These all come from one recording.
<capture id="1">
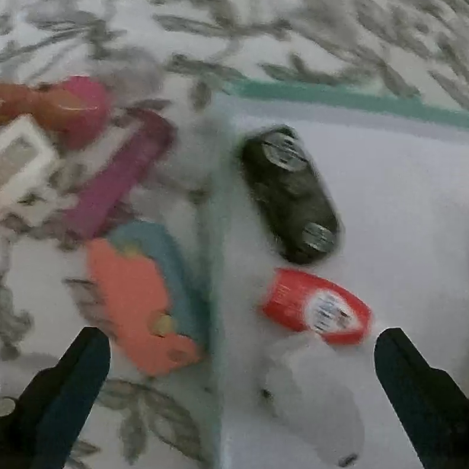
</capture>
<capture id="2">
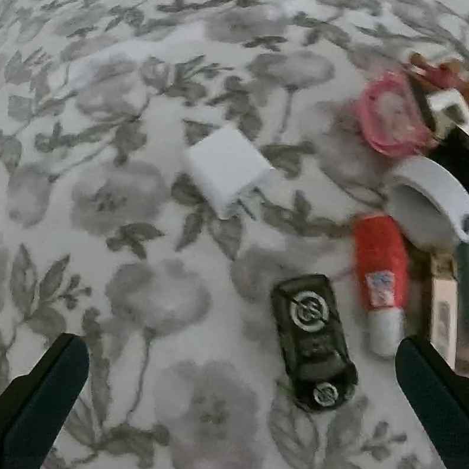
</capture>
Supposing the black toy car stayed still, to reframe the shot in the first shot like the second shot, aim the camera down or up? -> up
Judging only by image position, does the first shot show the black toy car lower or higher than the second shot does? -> higher
